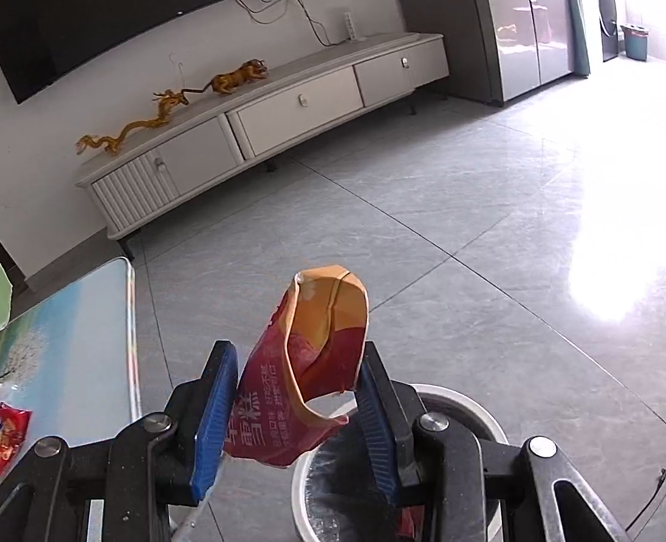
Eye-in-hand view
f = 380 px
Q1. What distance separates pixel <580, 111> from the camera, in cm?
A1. It's roughly 145.0 cm from the lens.

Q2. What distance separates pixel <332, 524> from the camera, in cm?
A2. It's roughly 37.3 cm from the lens.

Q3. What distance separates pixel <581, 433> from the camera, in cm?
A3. It's roughly 54.2 cm from the lens.

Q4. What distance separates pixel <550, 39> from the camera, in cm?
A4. It's roughly 156.2 cm from the lens.

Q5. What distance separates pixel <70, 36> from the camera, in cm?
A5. It's roughly 99.0 cm from the lens.

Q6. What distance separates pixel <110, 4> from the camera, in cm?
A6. It's roughly 101.2 cm from the lens.

